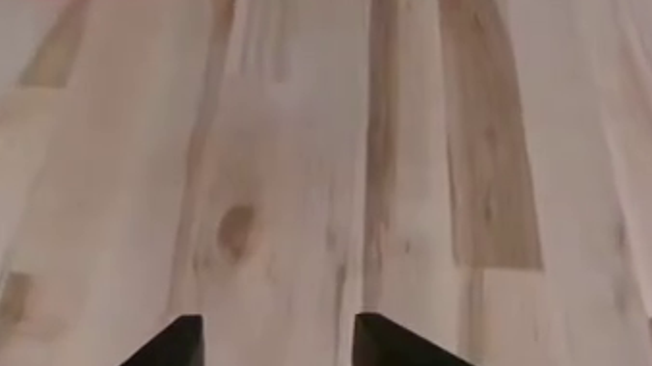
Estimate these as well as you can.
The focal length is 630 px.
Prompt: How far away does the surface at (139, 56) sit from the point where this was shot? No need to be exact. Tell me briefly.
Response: The surface at (139, 56) has a depth from the camera of 39 cm.

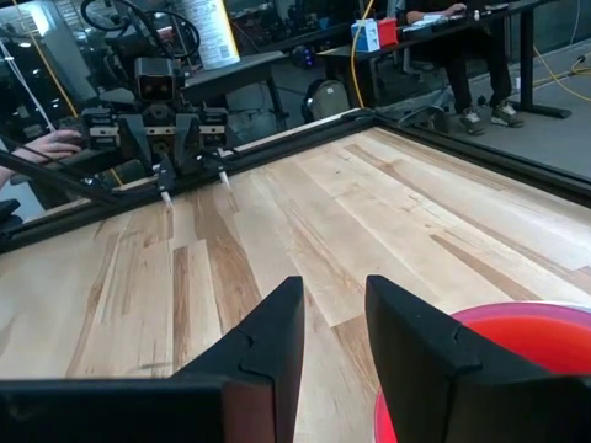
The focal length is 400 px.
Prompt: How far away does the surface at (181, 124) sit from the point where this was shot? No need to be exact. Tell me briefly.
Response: The surface at (181, 124) has a depth from the camera of 54 cm.

